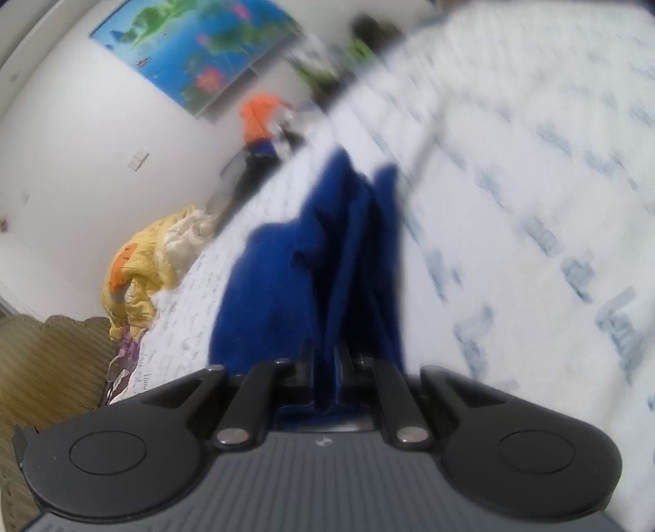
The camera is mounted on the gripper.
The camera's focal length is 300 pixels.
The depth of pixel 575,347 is 9.6cm.
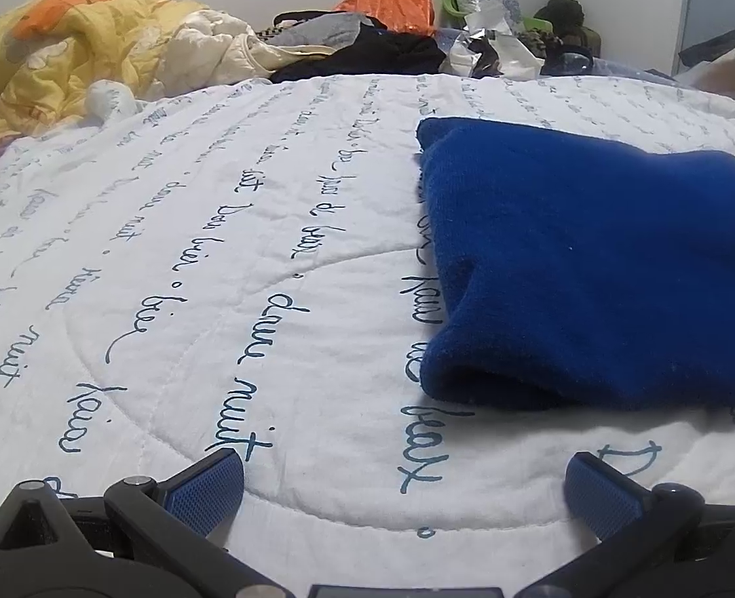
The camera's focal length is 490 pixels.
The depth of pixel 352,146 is 40.0cm.
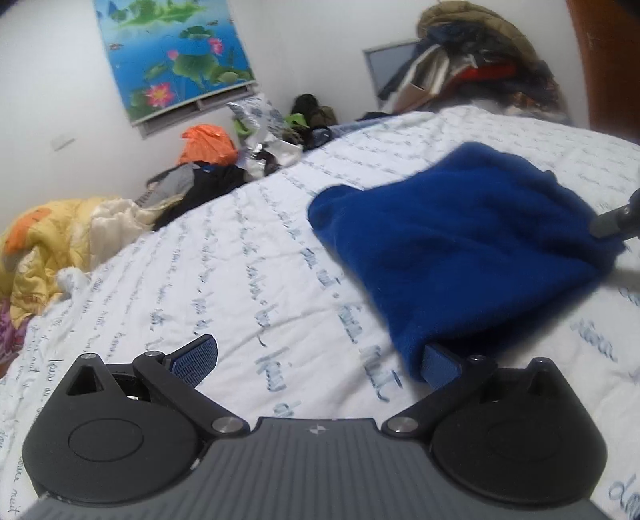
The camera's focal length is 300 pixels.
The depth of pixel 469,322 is 13.8cm.
